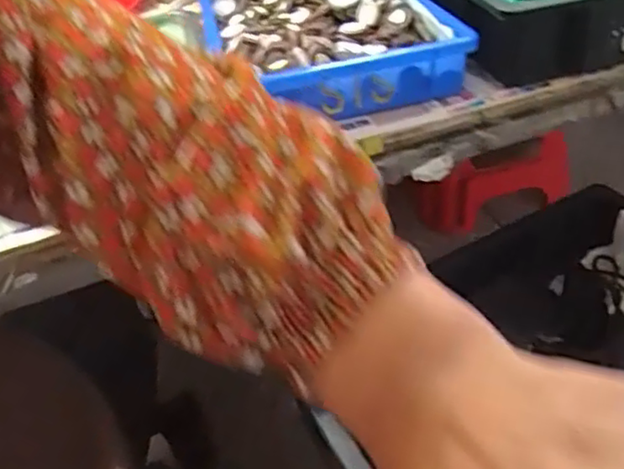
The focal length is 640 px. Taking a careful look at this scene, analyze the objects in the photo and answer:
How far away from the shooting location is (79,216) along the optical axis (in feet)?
0.797

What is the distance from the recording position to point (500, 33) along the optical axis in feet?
2.255

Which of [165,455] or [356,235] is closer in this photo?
[356,235]

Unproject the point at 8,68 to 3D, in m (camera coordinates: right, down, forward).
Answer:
(-0.106, -0.059, 0.233)

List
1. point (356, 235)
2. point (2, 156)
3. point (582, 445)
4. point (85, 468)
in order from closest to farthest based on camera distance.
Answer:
point (582, 445)
point (356, 235)
point (2, 156)
point (85, 468)

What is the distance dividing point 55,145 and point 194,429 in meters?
1.102

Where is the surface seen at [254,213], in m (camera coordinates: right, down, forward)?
(-0.019, -0.007, 0.216)

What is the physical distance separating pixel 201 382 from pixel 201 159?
115.0 centimetres

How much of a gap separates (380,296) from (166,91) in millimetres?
111

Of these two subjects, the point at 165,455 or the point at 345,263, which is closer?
the point at 345,263

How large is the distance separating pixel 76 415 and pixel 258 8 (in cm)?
48.2

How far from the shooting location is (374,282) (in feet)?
0.706

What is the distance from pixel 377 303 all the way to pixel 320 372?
30 mm

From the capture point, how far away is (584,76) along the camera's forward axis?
624mm

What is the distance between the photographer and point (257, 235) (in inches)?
8.34

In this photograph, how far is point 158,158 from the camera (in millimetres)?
233

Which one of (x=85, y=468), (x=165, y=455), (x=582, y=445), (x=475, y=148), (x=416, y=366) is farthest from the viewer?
(x=165, y=455)

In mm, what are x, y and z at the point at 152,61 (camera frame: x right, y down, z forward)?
(-62, -68, 254)

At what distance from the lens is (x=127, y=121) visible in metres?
0.238

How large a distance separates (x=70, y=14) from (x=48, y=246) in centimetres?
32.9

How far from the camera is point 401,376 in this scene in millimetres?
205

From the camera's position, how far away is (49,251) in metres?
0.548

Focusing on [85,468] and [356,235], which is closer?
[356,235]
